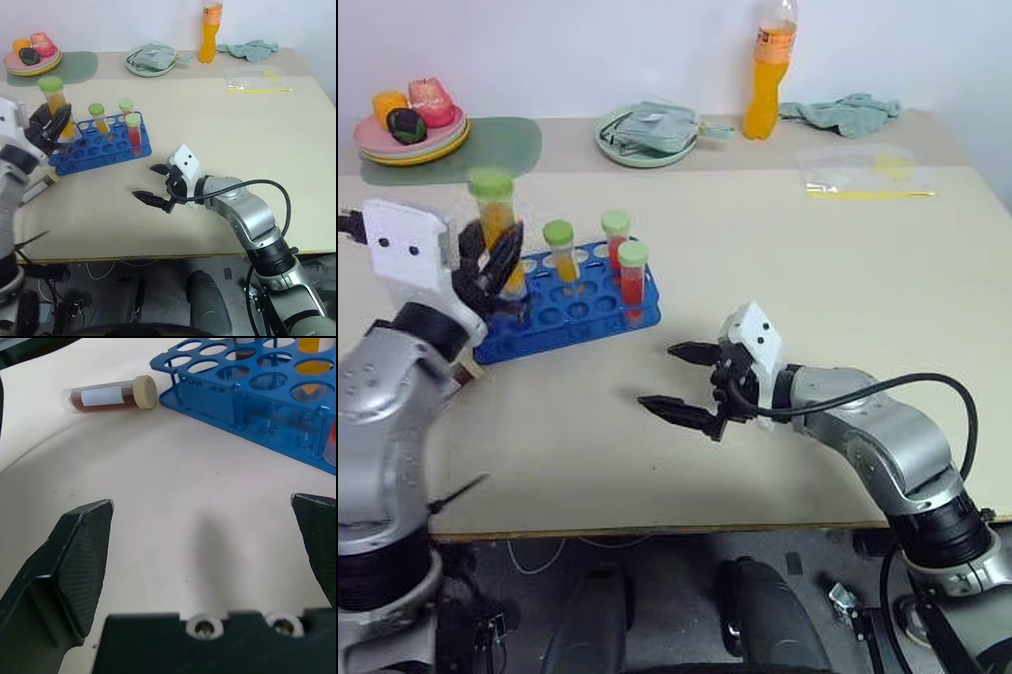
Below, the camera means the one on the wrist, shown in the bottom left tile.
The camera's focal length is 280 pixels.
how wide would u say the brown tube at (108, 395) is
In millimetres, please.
about 29 millimetres
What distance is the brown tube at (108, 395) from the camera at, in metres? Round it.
about 0.29 metres
